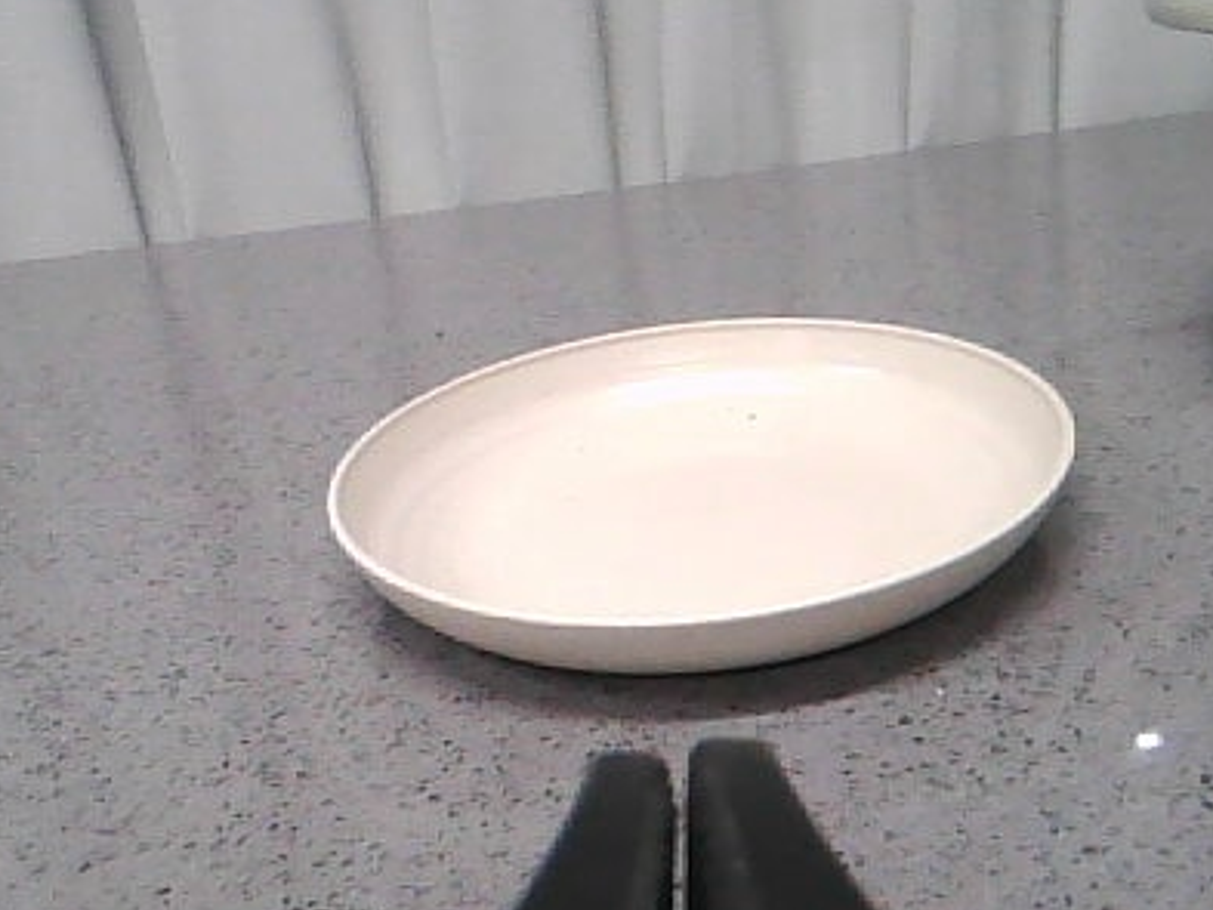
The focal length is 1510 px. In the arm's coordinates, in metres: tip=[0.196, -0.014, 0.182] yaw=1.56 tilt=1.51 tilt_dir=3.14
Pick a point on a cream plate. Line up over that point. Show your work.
Cream plate: pixel (699, 488)
Going straight down, the gripper lands: below the picture
Gap right in the picture: about 0.003 m
Gap up in the picture: about 0.281 m
Picture right, in the arm's axes = (cos(yaw), sin(yaw)) = (cos(1.56), sin(1.56)) = (0.011, 1.000)
Picture up, in the arm's axes = (-sin(yaw), cos(yaw)) = (-1.000, 0.011)
Move = gap right * picture right + gap up * picture up = 0.003 * (0.011, 1.000) + 0.281 * (-1.000, 0.011) = (-0.281, 0.006) m
New position = tip + move = (0.196, -0.014) + (-0.281, 0.006) = (-0.085, -0.008) m
Length of the move = sqrt((-0.281)^2 + 0.006^2) = 0.281 m
Already lined up (within 0.02 m)? 0.281 >= 0.02, so no
